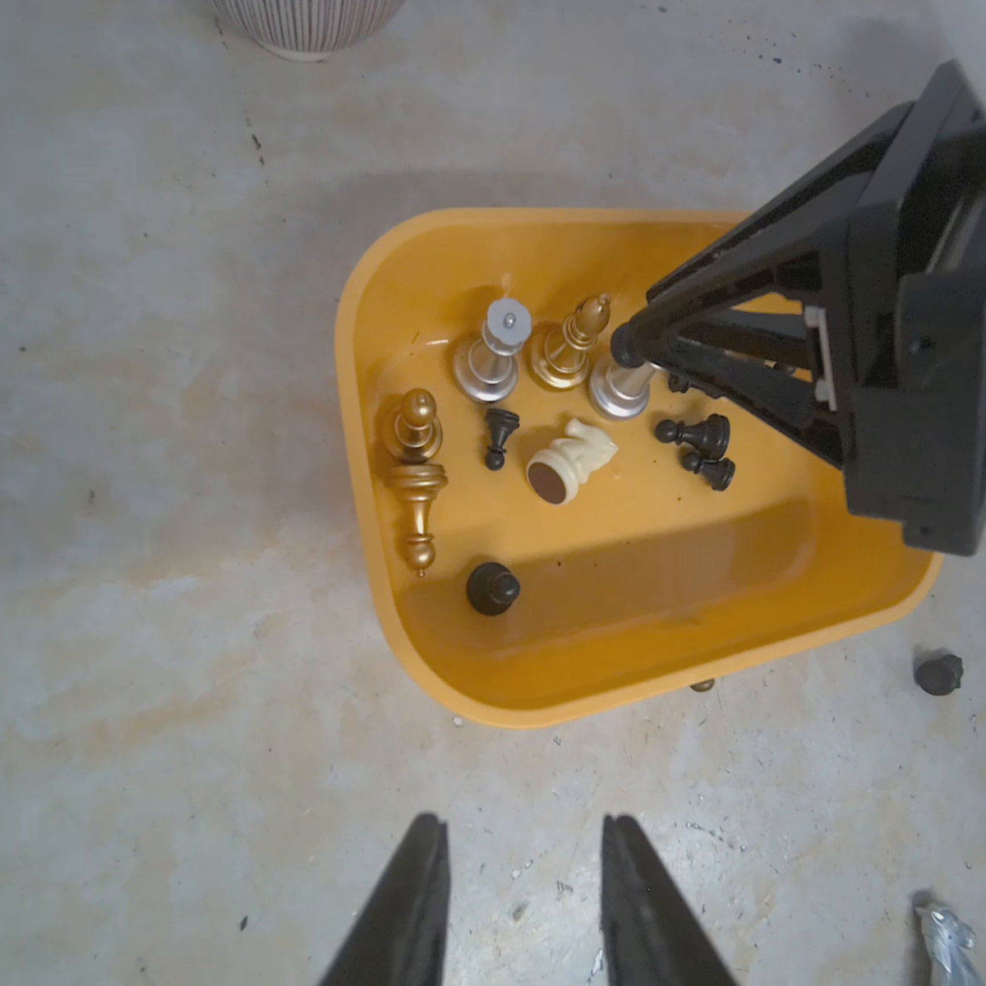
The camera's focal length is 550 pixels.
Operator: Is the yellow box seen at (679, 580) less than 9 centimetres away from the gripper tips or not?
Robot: no
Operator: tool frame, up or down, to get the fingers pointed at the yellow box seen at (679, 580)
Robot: down
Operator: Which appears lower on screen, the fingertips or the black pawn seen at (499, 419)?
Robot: the fingertips
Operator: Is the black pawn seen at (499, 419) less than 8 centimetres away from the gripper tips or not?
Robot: no
